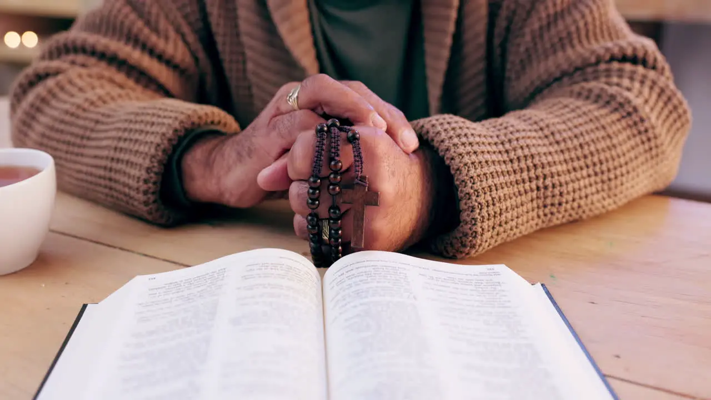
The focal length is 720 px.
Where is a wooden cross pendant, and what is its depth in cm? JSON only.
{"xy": [359, 207], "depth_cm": 51.0}
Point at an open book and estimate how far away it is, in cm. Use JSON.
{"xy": [325, 334], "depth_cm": 42.2}
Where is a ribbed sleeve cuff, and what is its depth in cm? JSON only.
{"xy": [466, 181], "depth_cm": 53.5}
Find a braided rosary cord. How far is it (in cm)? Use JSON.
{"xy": [330, 225], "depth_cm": 52.0}
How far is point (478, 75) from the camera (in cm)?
78.7
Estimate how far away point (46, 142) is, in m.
0.707
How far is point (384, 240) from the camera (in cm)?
52.2
